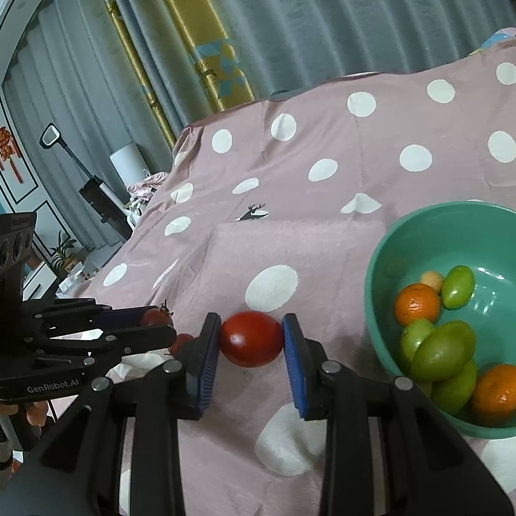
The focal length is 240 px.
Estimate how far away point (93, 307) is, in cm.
16.6
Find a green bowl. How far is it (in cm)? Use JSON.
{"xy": [379, 254], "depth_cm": 16.7}
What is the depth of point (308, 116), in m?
0.496
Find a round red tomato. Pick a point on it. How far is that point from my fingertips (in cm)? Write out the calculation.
Where the fingertips would meet: pixel (256, 326), depth ≈ 12.9 cm
Round red tomato: pixel (250, 339), depth ≈ 10.3 cm
Forward = object depth − fingertip depth = 10.3 − 12.9 = -2.6 cm
Right of the fingertips ≈ -0.3 cm
Down from the fingertips ≈ -0.1 cm
Total distance = √(forward² + right² + down²) = √((-2.6)² + (-0.3)² + (-0.1)²) = 2.6 cm
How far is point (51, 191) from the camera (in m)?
1.683
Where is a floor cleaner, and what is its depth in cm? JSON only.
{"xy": [93, 186], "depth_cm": 118.2}
